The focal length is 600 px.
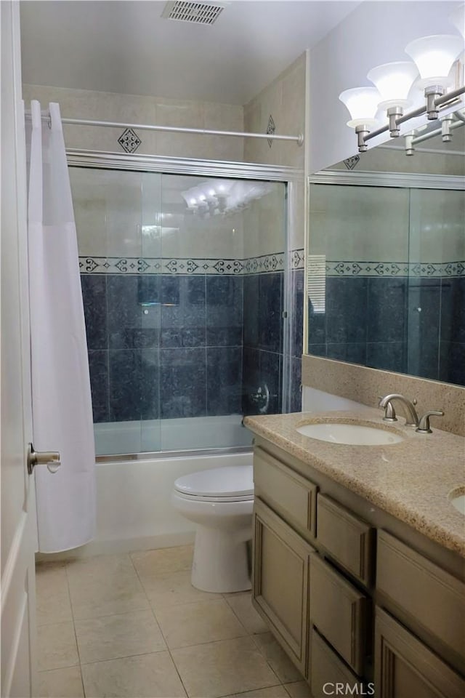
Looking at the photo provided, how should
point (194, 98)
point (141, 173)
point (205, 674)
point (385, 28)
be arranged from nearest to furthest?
point (205, 674) → point (385, 28) → point (141, 173) → point (194, 98)

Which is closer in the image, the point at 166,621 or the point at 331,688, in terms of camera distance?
the point at 331,688

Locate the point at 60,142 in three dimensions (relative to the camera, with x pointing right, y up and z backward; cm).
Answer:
(-74, 89, -258)

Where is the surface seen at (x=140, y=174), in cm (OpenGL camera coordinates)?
(-48, 92, -315)

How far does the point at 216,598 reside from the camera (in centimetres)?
249

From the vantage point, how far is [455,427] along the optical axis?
1922 mm

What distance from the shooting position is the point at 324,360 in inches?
113

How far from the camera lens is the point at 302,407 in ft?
10.2

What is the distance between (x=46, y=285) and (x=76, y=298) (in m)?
0.14

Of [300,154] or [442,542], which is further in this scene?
[300,154]

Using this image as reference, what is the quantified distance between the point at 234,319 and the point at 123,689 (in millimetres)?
2072

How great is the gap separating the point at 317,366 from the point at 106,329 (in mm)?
1192

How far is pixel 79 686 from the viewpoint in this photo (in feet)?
6.25

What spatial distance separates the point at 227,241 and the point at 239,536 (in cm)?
172

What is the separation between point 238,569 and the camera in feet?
8.39

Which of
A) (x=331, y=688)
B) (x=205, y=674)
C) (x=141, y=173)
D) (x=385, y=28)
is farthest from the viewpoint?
(x=141, y=173)

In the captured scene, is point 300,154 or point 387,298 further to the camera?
point 300,154

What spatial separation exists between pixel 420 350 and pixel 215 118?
8.00 ft

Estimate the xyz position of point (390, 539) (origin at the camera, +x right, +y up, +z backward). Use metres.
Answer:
(0.35, -0.42, -1.32)

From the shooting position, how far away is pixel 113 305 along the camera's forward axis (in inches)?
131

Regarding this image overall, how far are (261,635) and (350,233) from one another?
1663 mm

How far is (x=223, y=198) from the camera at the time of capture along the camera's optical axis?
3.38 metres

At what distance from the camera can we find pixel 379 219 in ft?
7.79
